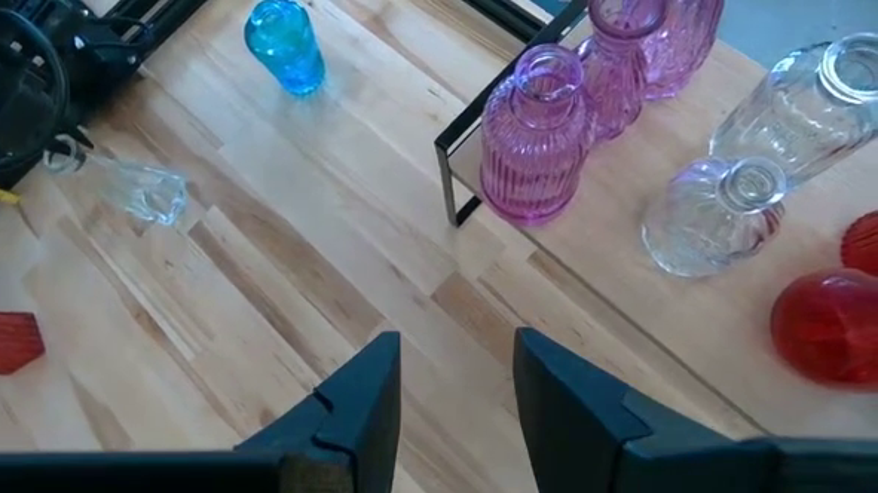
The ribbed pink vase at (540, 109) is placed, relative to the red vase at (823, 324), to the left in this shot.
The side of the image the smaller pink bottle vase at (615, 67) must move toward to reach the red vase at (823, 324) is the right.
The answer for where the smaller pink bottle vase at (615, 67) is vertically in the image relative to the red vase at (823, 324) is up.
